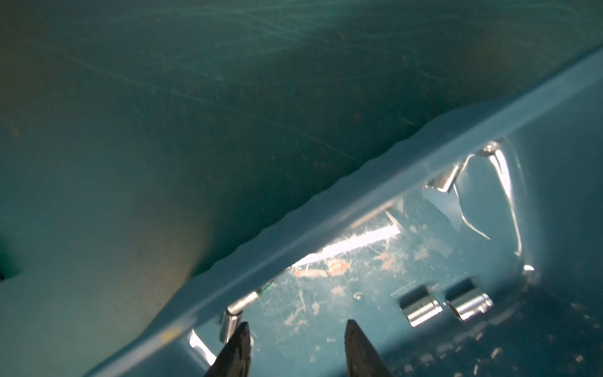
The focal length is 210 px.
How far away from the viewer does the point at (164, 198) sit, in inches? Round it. 4 in.
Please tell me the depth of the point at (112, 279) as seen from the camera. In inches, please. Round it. 5 in.
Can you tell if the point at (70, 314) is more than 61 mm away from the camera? Yes.
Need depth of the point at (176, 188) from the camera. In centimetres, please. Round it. 11 cm.
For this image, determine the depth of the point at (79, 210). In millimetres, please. 111 mm.
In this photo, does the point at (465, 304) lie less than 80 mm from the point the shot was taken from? No.
